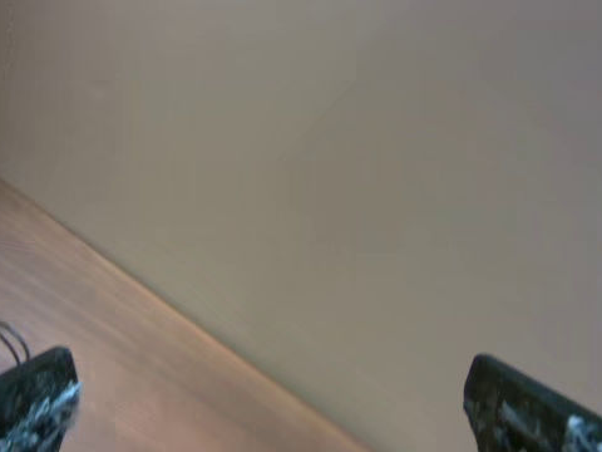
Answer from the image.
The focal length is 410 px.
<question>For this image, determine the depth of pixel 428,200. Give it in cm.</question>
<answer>Approximately 46.7 cm.</answer>
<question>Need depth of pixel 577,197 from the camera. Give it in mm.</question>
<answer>Approximately 428 mm.</answer>
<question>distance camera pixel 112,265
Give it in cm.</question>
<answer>Approximately 63.0 cm.</answer>
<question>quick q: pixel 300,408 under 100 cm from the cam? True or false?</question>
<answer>True.</answer>
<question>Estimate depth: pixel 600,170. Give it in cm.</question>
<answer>Approximately 41.1 cm.</answer>
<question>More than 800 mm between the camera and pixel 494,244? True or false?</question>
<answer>False.</answer>
